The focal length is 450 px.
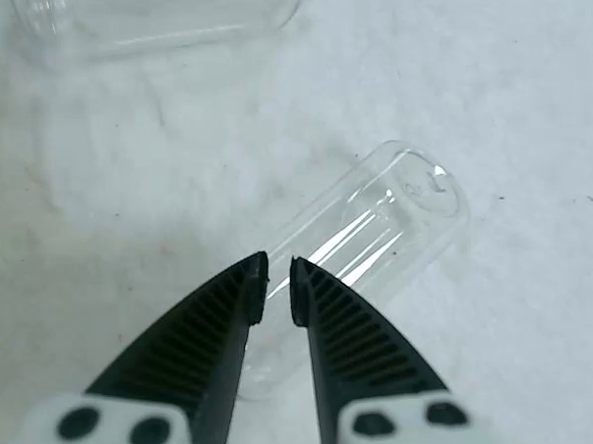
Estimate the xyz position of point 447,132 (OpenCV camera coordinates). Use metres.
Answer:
(0.064, -0.038, 0.190)

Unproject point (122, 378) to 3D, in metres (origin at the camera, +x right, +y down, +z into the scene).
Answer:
(-0.034, 0.030, 0.087)

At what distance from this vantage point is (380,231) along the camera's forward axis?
17.9cm

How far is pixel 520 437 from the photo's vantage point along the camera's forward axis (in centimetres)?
17.2

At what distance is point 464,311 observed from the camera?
0.178 m

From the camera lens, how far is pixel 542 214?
0.621 ft

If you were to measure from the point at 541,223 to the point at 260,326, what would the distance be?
123 mm

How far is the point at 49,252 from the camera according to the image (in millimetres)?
162

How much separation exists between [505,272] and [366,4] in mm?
128

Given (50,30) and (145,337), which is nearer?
(145,337)

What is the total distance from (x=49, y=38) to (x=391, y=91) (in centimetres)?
14.0

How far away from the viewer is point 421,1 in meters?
0.200

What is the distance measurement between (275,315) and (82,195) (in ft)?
0.280

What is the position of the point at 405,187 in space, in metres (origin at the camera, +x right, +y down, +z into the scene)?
(0.045, -0.014, 0.184)

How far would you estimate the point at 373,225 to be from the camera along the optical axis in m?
0.179

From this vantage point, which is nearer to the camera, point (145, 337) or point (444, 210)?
point (145, 337)

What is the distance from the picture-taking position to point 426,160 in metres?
0.187

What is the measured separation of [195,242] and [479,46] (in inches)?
5.90

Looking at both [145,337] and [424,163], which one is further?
[424,163]

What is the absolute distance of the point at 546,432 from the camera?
0.569ft

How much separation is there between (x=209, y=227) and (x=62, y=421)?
10.2 cm
